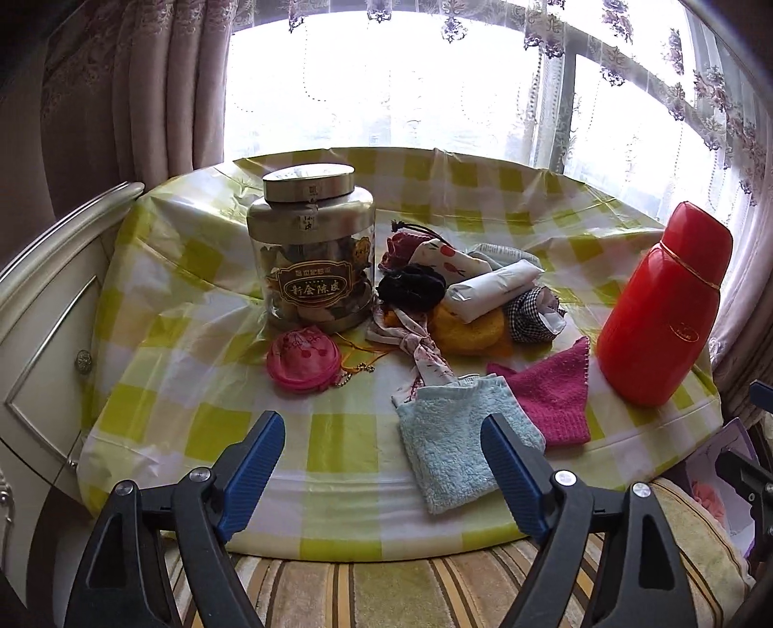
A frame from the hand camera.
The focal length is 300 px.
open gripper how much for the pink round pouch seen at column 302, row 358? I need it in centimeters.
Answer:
7.2 centimeters
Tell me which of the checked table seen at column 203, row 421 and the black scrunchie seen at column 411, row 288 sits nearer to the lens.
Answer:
The checked table
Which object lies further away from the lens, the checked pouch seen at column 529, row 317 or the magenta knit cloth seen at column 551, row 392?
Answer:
The checked pouch
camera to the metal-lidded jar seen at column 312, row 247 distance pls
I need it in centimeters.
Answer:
25.5 centimeters
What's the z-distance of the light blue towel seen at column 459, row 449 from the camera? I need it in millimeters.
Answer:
200 millimeters
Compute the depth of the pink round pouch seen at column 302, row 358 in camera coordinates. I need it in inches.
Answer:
10.7 inches
